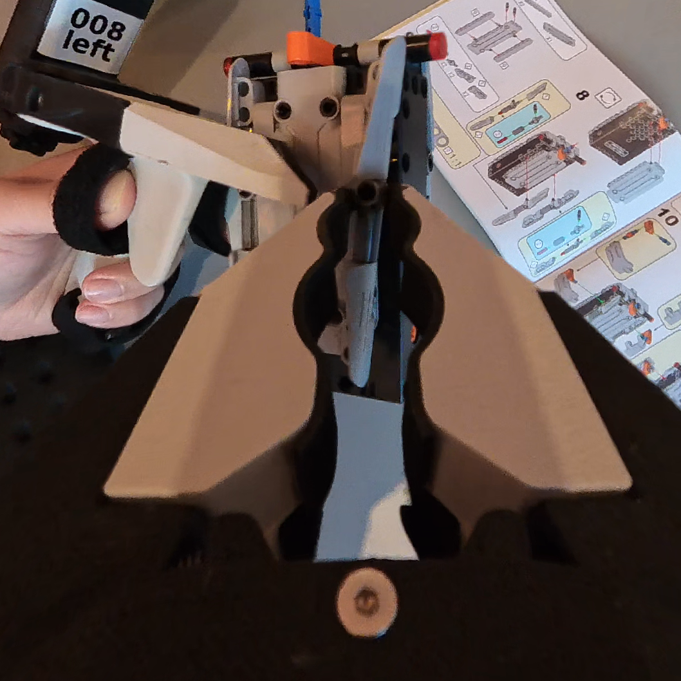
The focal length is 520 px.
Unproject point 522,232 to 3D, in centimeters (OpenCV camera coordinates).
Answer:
(10.3, -6.2, 27.5)

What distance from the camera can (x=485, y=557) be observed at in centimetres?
6.1

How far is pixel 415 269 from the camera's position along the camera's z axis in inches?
4.00

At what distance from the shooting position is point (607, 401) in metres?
0.08

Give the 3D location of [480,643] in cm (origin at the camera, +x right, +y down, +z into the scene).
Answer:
(1.3, 2.7, 5.3)

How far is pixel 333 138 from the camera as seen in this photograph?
0.14 m

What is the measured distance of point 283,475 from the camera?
75 millimetres

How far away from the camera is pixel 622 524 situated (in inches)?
2.49

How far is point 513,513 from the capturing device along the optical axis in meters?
0.06

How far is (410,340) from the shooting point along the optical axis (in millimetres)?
163

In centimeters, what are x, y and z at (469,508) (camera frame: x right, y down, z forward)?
(1.8, 2.2, 7.5)

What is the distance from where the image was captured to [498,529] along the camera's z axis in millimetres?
63
